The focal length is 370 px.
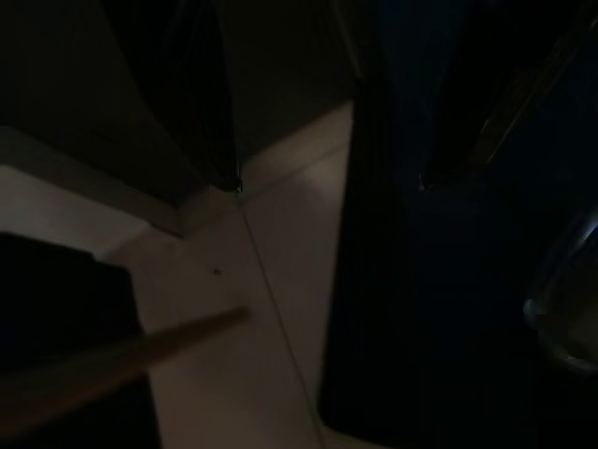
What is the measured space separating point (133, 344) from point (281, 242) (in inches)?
14.82

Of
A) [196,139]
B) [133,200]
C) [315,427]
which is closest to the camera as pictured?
[196,139]

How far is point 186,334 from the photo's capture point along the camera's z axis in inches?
25.50

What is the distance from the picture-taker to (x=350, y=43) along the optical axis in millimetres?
684

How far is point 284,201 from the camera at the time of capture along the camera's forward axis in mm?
844

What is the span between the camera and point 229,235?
874mm

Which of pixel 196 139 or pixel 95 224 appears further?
pixel 95 224

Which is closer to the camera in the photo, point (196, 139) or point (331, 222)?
point (196, 139)

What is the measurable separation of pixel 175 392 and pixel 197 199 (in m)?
0.448

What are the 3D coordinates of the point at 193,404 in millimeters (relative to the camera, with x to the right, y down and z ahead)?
(-225, 350, 781)

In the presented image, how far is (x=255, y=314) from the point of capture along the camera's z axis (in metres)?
0.783

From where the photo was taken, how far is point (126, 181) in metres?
0.809

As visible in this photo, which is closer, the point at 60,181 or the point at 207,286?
the point at 60,181

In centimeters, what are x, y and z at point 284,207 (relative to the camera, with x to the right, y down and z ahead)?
(-3.6, -7.0, 84.0)

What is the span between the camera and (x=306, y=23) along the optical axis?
0.616 m

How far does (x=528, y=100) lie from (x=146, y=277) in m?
0.975

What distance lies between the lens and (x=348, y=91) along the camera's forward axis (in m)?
0.822

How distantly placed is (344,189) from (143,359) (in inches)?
19.60

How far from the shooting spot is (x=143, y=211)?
822mm

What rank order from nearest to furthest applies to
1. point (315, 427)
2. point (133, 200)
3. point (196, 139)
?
point (196, 139)
point (315, 427)
point (133, 200)

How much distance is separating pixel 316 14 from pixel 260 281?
518 millimetres

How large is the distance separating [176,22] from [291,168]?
2.674 ft

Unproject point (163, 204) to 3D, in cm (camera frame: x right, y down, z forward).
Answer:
(-33.1, -8.2, 89.0)
